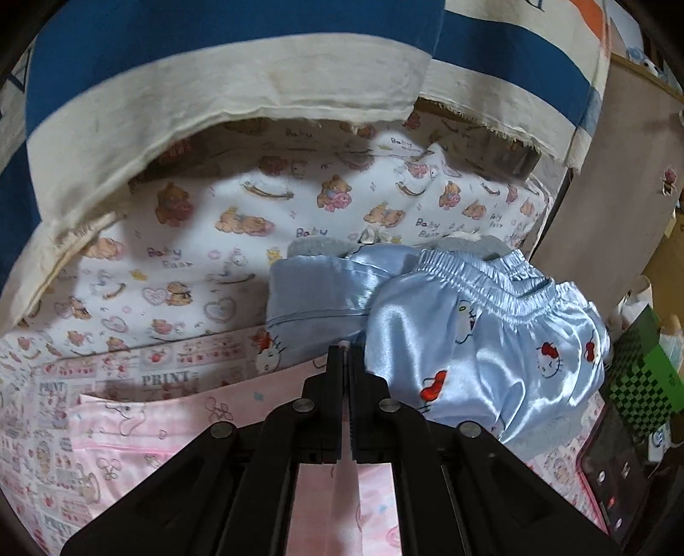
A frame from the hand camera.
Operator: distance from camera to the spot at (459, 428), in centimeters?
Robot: Maybe 6.4 cm.
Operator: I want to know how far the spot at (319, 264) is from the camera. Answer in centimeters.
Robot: It's about 14.3 cm away.
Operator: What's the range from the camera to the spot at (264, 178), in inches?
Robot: Somewhere near 7.0 in.
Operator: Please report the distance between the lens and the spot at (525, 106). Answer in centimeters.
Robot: It's about 14.7 cm away.
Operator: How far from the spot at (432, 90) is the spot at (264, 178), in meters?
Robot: Straight line: 0.184 m.
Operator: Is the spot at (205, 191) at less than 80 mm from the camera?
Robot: No
